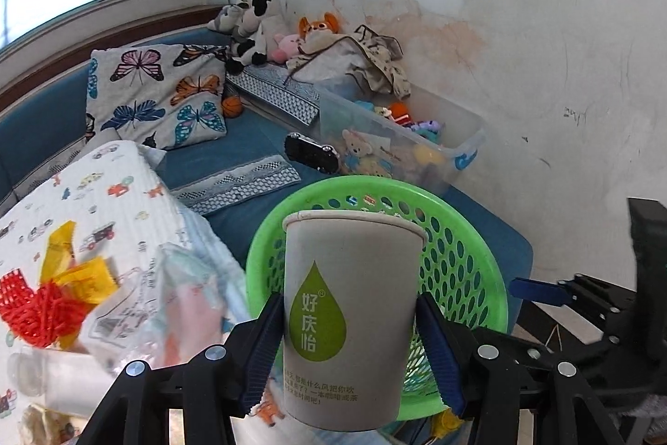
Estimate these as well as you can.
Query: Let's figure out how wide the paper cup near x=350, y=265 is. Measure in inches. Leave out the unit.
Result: 1.9
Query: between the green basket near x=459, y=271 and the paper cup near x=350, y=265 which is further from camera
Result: green basket
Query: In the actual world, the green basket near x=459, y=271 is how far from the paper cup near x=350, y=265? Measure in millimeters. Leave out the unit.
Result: 287
